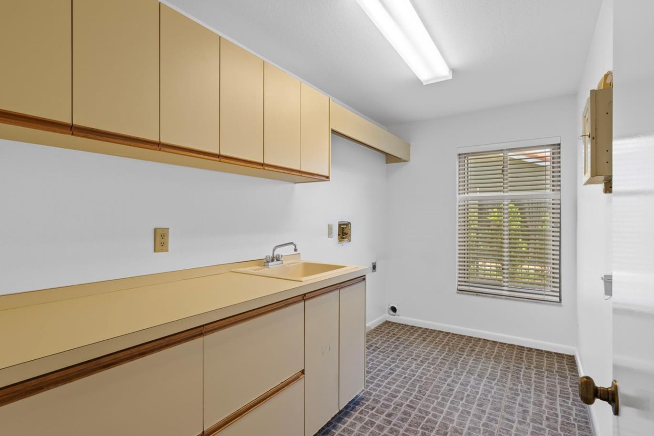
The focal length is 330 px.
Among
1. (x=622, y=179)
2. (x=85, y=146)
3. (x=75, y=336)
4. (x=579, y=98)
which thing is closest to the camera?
(x=622, y=179)

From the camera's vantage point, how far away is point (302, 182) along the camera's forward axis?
106 inches

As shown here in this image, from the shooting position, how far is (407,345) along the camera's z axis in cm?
346

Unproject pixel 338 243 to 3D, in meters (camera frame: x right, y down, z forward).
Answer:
(0.12, 0.27, 3.39)

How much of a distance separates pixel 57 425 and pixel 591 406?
2937mm

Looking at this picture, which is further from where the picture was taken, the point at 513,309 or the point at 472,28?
the point at 513,309

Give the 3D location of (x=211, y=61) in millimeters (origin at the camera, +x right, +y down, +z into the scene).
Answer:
(-602, -808, 1697)

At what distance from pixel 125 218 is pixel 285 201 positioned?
4.18 ft

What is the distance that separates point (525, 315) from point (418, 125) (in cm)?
252

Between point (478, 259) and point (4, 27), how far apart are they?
163 inches

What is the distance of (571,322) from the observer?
10.9ft

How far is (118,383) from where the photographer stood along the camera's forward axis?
100 cm

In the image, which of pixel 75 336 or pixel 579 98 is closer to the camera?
pixel 75 336

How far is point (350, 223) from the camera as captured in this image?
3.58m

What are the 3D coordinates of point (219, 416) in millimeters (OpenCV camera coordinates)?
(-450, 827, 1319)

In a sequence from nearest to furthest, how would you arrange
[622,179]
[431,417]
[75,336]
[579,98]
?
[622,179]
[75,336]
[431,417]
[579,98]

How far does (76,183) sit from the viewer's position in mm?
1461

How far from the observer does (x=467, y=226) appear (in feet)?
12.9

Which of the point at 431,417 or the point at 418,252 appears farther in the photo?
the point at 418,252

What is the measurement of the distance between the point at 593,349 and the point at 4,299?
3201 millimetres

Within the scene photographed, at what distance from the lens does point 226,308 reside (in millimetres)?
1345

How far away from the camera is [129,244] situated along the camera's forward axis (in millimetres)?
1646

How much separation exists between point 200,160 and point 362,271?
1358mm
